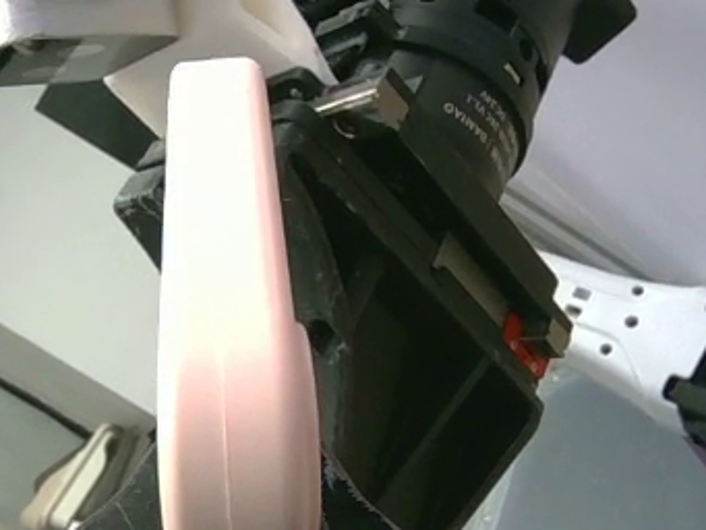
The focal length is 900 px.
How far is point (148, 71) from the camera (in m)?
0.20
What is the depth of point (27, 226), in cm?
297.2
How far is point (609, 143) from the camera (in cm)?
72.0
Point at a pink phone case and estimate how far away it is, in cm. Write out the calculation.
Position in the image: (241, 477)
Endpoints: (157, 441), (316, 431)
Size in pixels = sqrt((316 - 157)^2 + (441 - 431)^2) = 159 px
Physical size: about 1.4 cm
Depth = focal length * physical size / size in pixels = 900 * 1.4 / 159 = 7.9 cm
